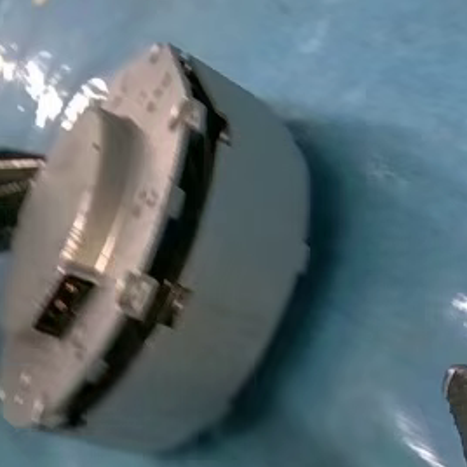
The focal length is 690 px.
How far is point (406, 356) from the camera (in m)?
0.116
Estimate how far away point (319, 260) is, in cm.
13.5
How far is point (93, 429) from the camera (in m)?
0.136
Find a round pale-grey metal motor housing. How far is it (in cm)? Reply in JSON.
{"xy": [161, 250], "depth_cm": 11.9}
